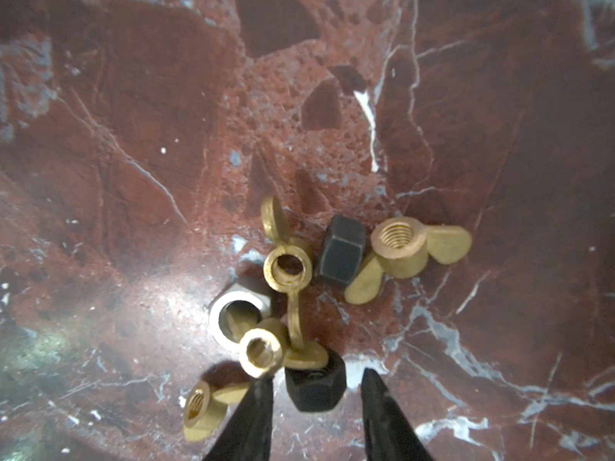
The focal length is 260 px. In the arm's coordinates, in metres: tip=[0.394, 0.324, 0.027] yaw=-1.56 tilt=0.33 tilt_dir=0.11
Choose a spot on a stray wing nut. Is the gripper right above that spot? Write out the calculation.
Stray wing nut: pixel (202, 410)
Going straight down, the gripper lands at: (318, 379)
Error right in the image ~ -0.044 m
Error up in the image ~ -0.017 m
Image right, in the arm's axes = (cos(yaw), sin(yaw)) = (cos(-1.56), sin(-1.56)) = (0.011, -1.000)
Image up, in the arm's axes = (-sin(yaw), cos(yaw)) = (1.000, 0.011)
Move = error right * image right + error up * image up = -0.044 * (0.011, -1.000) + (-0.017) * (1.000, 0.011) = (-0.017, 0.044) m
Goal = tip + move = (0.394, 0.324) + (-0.017, 0.044) = (0.377, 0.368) m
Length of the move = sqrt((-0.017)**2 + 0.044**2) = 0.047 m
Lined up (within 0.02 m)? 0.047 >= 0.02, so no
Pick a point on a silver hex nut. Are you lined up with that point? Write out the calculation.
Silver hex nut: pixel (230, 315)
Going straight down, the gripper lands at: (318, 379)
Error right in the image ~ -0.033 m
Error up in the image ~ 0.020 m
Image right, in the arm's axes = (cos(yaw), sin(yaw)) = (cos(-1.56), sin(-1.56)) = (0.011, -1.000)
Image up, in the arm's axes = (-sin(yaw), cos(yaw)) = (1.000, 0.011)
Move = error right * image right + error up * image up = -0.033 * (0.011, -1.000) + 0.020 * (1.000, 0.011) = (0.020, 0.033) m
Goal = tip + move = (0.394, 0.324) + (0.020, 0.033) = (0.414, 0.357) m
Length of the move = sqrt(0.020**2 + 0.033**2) = 0.039 m
Lined up (within 0.02 m)? 0.039 >= 0.02, so no
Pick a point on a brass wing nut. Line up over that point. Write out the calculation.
Brass wing nut: pixel (261, 354)
Going straight down, the gripper lands at: (318, 379)
Error right in the image ~ -0.019 m
Error up in the image ~ 0.012 m
Image right, in the arm's axes = (cos(yaw), sin(yaw)) = (cos(-1.56), sin(-1.56)) = (0.011, -1.000)
Image up, in the arm's axes = (-sin(yaw), cos(yaw)) = (1.000, 0.011)
Move = error right * image right + error up * image up = -0.019 * (0.011, -1.000) + 0.012 * (1.000, 0.011) = (0.012, 0.019) m
Goal = tip + move = (0.394, 0.324) + (0.012, 0.019) = (0.406, 0.343) m
Length of the move = sqrt(0.012**2 + 0.019**2) = 0.022 m
Lined up already (within 0.02 m)? 0.022 >= 0.02, so no
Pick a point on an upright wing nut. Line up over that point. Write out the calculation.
Upright wing nut: pixel (288, 267)
Going straight down, the gripper lands at: (318, 379)
Error right in the image ~ -0.012 m
Error up in the image ~ 0.035 m
Image right, in the arm's axes = (cos(yaw), sin(yaw)) = (cos(-1.56), sin(-1.56)) = (0.011, -1.000)
Image up, in the arm's axes = (-sin(yaw), cos(yaw)) = (1.000, 0.011)
Move = error right * image right + error up * image up = -0.012 * (0.011, -1.000) + 0.035 * (1.000, 0.011) = (0.035, 0.012) m
Goal = tip + move = (0.394, 0.324) + (0.035, 0.012) = (0.429, 0.336) m
Length of the move = sqrt(0.035**2 + 0.012**2) = 0.037 m
Lined up already (within 0.02 m)? 0.037 >= 0.02, so no
